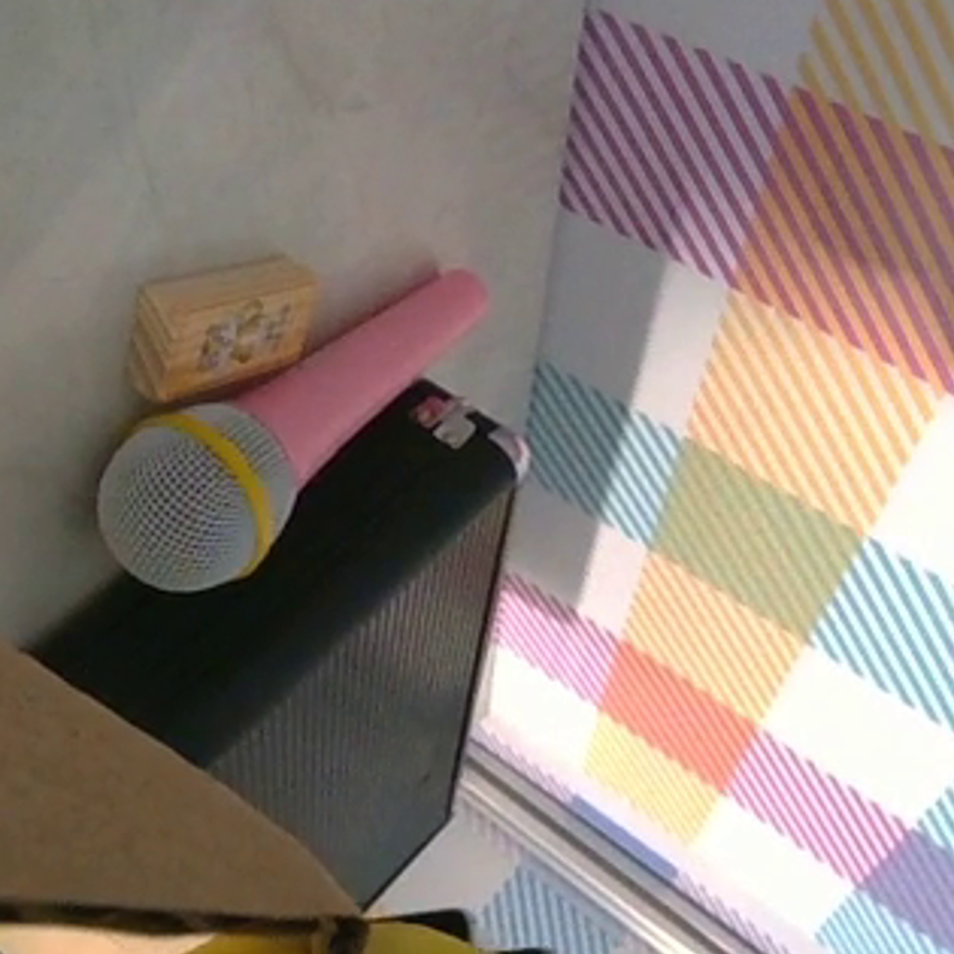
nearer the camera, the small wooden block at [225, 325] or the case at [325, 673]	small wooden block
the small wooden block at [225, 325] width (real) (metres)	0.034
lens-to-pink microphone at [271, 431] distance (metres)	0.344
